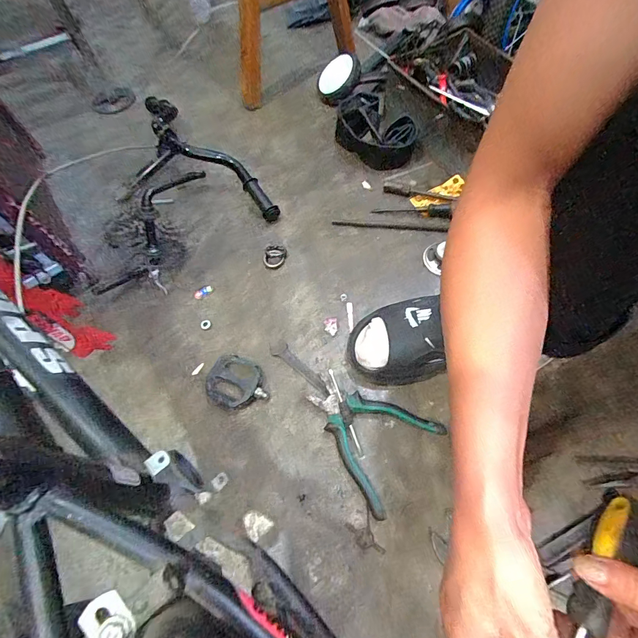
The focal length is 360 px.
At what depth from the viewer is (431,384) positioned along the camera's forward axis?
1.681ft

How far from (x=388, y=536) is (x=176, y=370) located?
369 mm

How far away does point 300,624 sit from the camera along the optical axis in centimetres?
26.0

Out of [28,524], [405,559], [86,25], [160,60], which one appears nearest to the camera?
[28,524]

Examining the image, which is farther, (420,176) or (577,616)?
(420,176)

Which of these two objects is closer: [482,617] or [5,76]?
[482,617]

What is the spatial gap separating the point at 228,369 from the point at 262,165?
451 mm

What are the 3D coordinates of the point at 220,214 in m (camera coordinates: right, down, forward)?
(-0.193, -0.204, 0.699)

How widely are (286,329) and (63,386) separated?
0.313 meters

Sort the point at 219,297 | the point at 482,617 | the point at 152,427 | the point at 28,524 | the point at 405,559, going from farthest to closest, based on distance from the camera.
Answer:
the point at 219,297 → the point at 152,427 → the point at 405,559 → the point at 482,617 → the point at 28,524

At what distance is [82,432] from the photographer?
0.313m

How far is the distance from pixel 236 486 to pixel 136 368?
23.7cm

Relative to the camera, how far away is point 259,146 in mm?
780

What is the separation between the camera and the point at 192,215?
0.696m

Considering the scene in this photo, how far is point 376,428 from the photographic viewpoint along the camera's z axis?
49.0 cm

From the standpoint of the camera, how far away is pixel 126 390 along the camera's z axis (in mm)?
530

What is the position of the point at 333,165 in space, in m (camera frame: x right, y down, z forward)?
(0.030, -0.322, 0.747)

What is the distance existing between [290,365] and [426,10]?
3.249ft

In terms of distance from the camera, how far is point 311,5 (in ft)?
3.263

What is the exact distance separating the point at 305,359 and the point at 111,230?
445 mm

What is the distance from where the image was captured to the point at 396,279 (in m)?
0.609

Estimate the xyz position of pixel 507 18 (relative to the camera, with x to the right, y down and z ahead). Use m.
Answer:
(0.371, -0.593, 0.705)

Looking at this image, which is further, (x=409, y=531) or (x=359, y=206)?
(x=359, y=206)
